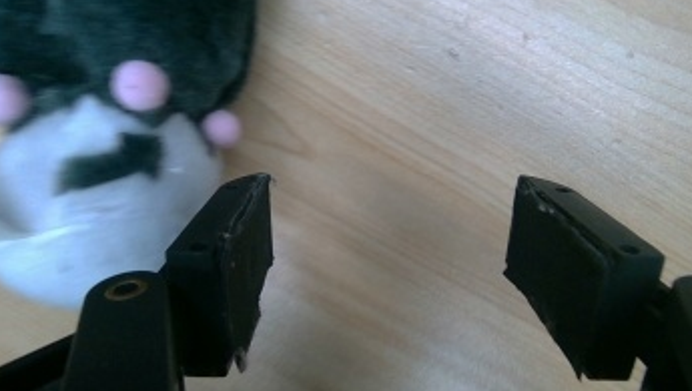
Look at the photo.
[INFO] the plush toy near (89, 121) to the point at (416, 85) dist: 8.8 cm.
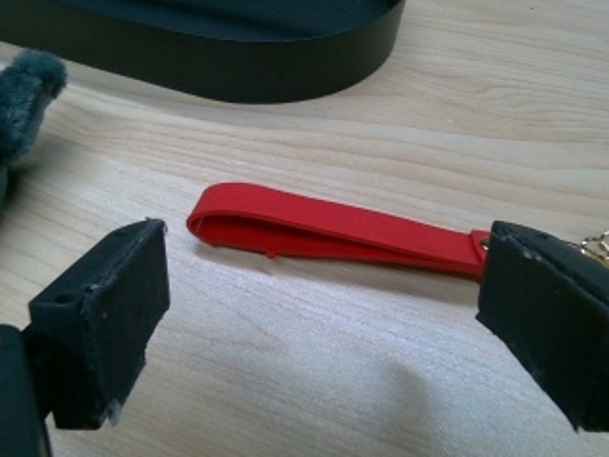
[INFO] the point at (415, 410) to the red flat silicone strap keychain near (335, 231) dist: 5.5 cm.
